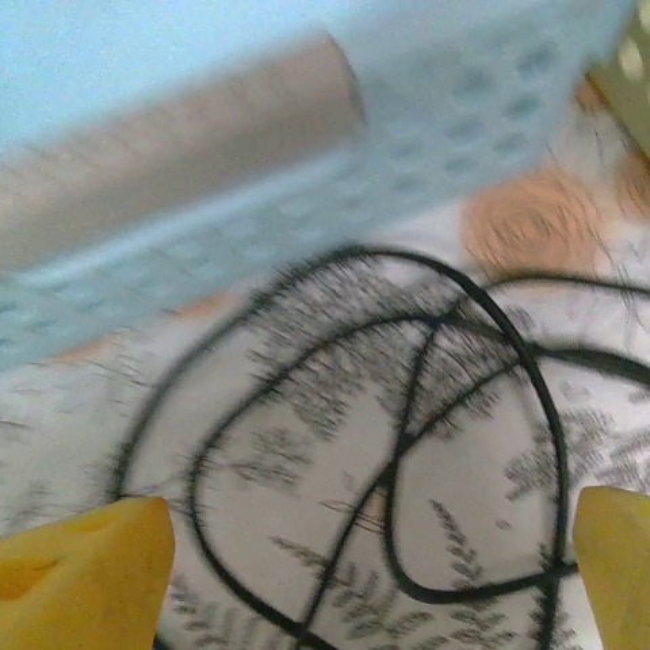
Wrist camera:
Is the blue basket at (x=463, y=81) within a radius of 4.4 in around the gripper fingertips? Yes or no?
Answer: yes
